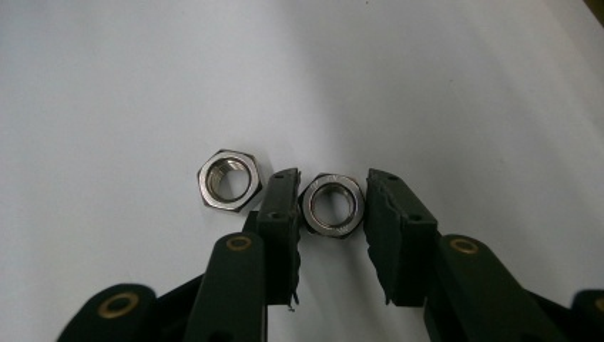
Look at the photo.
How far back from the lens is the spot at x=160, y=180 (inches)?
5 in.

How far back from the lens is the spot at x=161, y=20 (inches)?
5 in.

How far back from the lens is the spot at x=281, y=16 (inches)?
5 in.

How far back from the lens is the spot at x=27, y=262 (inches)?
4 in.

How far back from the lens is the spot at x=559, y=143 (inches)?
5 in.

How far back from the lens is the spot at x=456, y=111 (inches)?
5 in.

